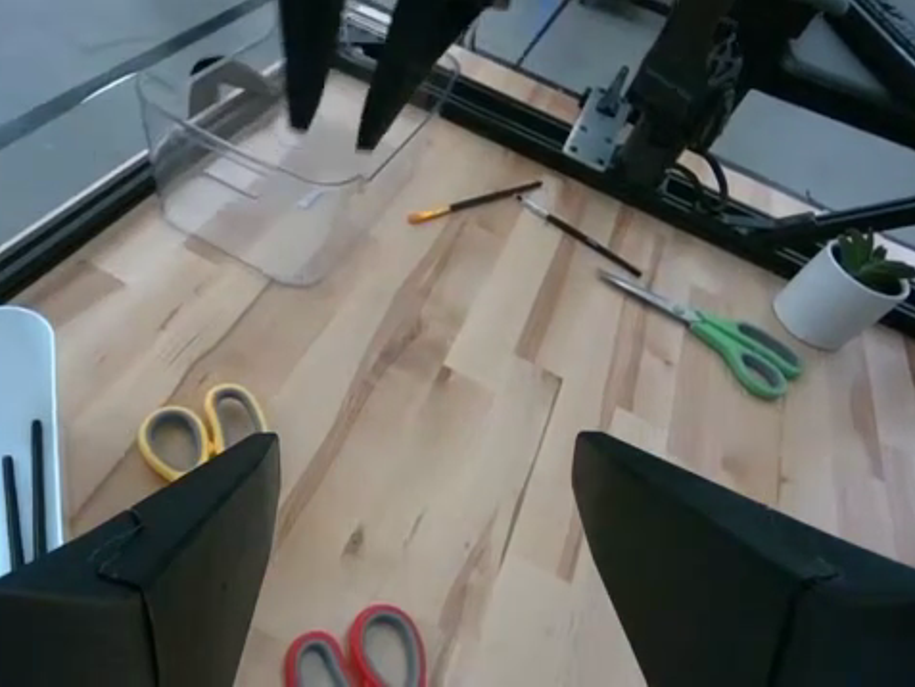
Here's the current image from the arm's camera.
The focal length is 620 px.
On which side should I place a label so it sits over the yellow-handled scissors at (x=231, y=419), left or right?
(a) right (b) left
Answer: b
Pulling the yellow-handled scissors to centre it in the picture: is the trailing edge its right or left side?
(a) left (b) right
Answer: a
